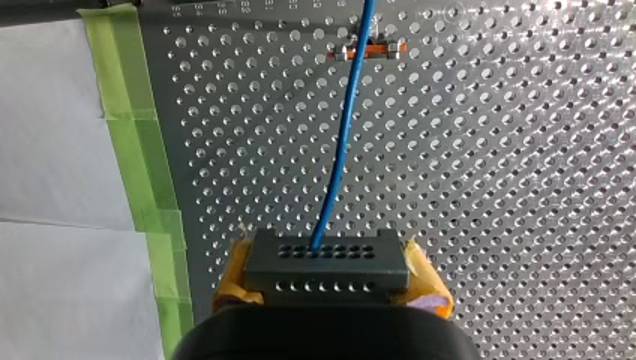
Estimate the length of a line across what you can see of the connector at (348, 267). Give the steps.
Actual span ~ 4.1 cm
Edge pixels: (242, 267), (407, 267)
Span in the image = 407 - 242 = 165 px
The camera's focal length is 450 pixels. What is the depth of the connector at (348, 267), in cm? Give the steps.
Depth = focal length * actual span / span in the image = 450 * 4.1 / 165 = 11.2 cm
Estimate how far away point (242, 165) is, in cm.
43.4
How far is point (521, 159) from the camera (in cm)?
41.0
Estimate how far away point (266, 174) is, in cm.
43.6
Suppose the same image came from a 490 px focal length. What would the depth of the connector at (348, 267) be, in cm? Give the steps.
Depth = focal length * actual span / span in the image = 490 * 4.1 / 165 = 12.2 cm
